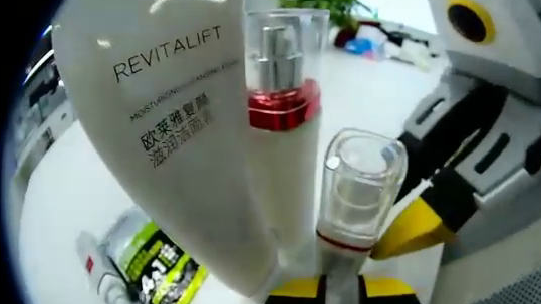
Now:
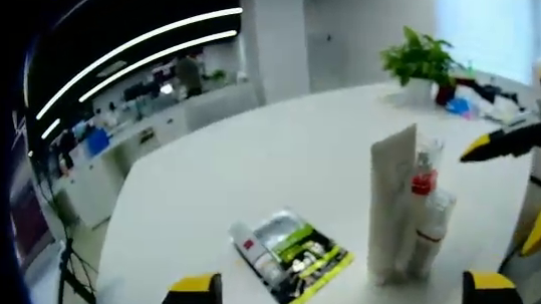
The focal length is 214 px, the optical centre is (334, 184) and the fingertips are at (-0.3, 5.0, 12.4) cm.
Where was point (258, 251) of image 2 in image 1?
[99, 273]
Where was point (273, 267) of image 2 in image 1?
[117, 295]
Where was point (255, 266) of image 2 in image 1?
[100, 296]
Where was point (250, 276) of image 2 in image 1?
out of view
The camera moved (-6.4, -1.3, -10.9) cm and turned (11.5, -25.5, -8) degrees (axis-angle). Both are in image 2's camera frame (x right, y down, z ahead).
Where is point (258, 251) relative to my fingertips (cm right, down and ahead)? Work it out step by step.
Same point in image 1: (99, 273)
Lens distortion: too large to triangulate
Depth by eye ≈ 25.4 cm
Right of the camera ≈ -9.8 cm
Down from the camera ≈ 8.7 cm
Offset = (right, down, depth) - fingertips = (-9.8, 8.7, 25.4) - (-0.3, 5.0, 12.4) = (-9.5, 3.7, 13.0) cm
Between the fingers? no
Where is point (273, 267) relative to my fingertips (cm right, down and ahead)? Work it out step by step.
Same point in image 1: (117, 295)
Lens distortion: too large to triangulate
Depth by eye ≈ 24.1 cm
Right of the camera ≈ -7.5 cm
Down from the camera ≈ 10.3 cm
Offset = (right, down, depth) - fingertips = (-7.5, 10.3, 24.1) - (-0.3, 5.0, 12.4) = (-7.2, 5.3, 11.7) cm
Between the fingers? no
